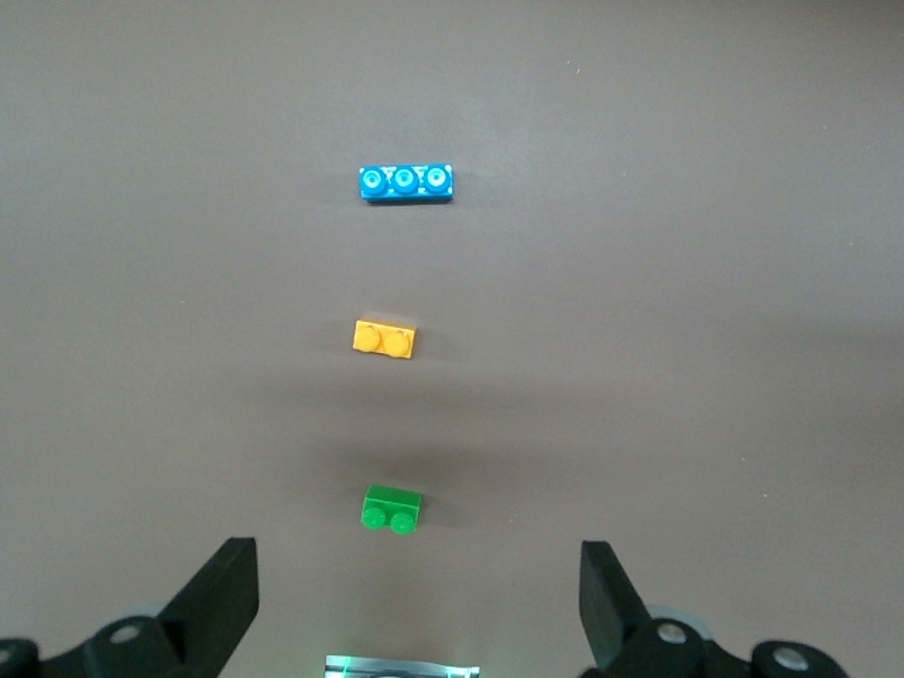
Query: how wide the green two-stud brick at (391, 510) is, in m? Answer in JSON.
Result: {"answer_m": 0.062}
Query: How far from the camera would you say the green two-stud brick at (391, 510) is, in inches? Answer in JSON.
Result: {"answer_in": 24.1}
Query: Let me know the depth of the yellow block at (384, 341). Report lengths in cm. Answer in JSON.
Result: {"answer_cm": 57.6}
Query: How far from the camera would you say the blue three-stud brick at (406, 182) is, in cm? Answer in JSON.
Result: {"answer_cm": 54.7}
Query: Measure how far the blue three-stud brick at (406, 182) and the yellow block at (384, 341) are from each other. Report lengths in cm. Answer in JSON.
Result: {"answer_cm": 16.3}
